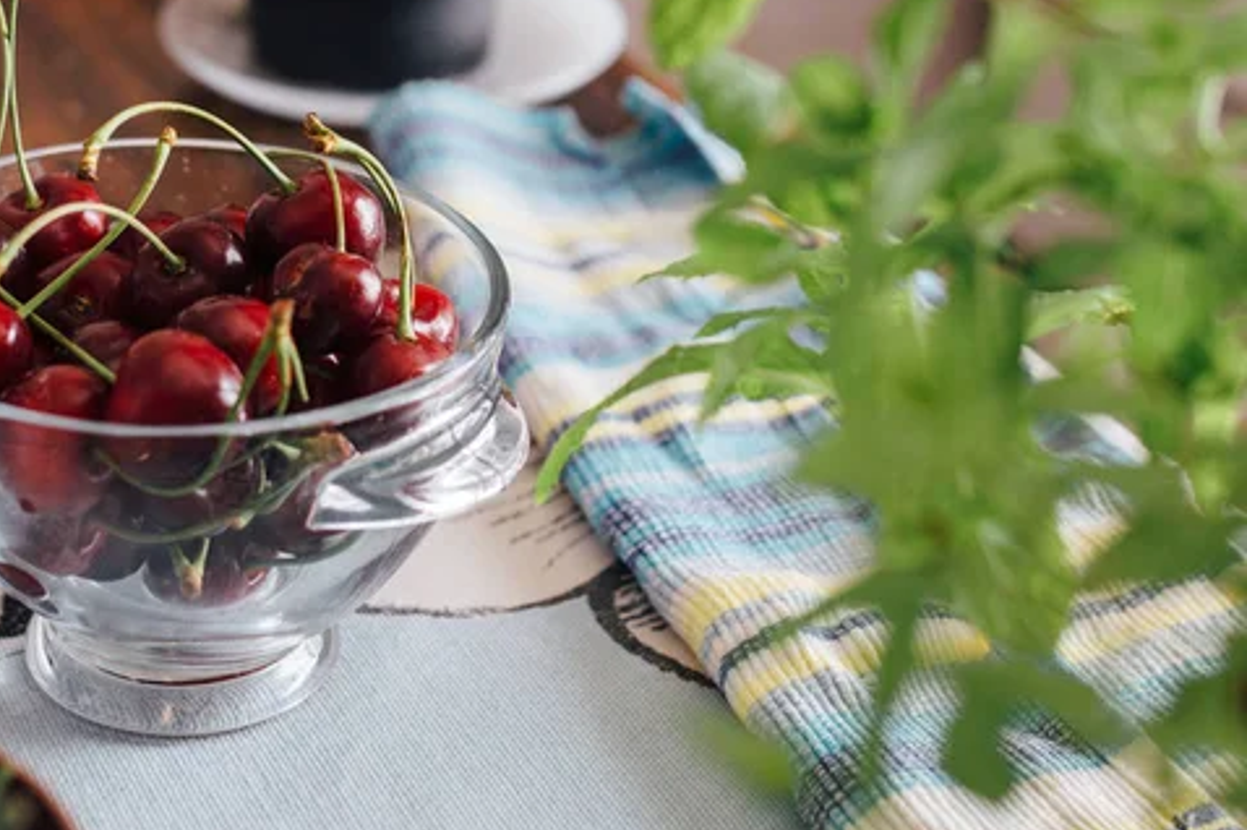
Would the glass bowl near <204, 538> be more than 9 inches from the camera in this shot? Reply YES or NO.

YES

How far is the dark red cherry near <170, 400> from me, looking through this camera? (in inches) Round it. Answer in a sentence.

The camera is 20 inches from the dark red cherry near <170, 400>.

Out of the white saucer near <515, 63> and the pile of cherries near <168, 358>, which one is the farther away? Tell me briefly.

Probably the white saucer.

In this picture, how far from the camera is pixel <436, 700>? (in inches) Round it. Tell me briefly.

23 inches or so.

